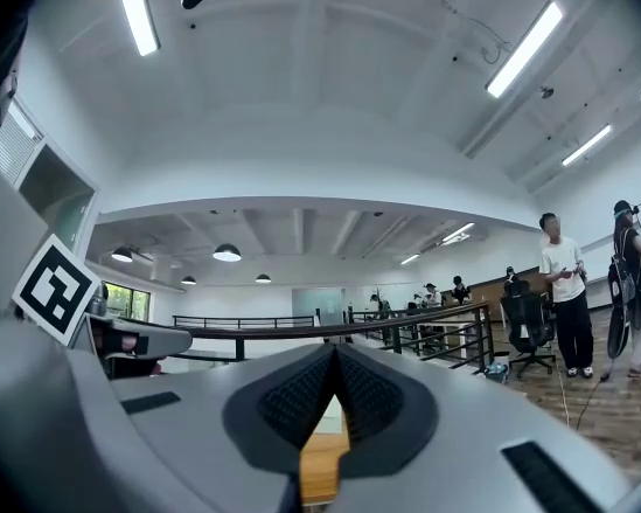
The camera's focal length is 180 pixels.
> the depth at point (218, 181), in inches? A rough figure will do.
Close to 62 in.
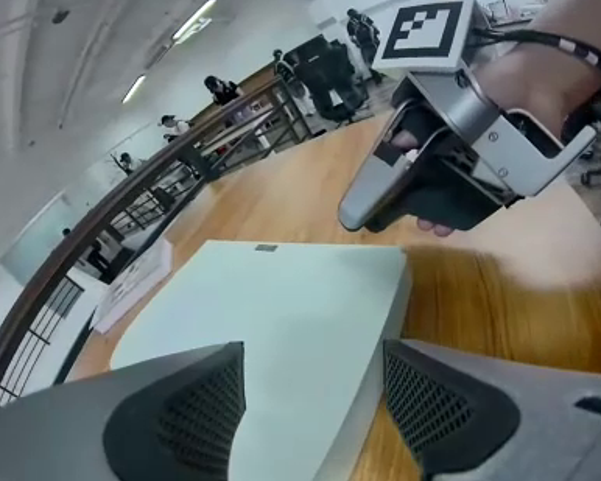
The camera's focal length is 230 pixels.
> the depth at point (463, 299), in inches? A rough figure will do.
Close to 7 in.
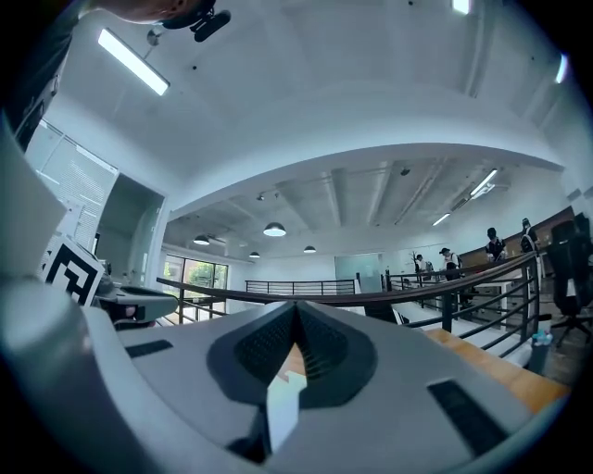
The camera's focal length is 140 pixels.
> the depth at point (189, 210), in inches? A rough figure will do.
Close to 77 in.
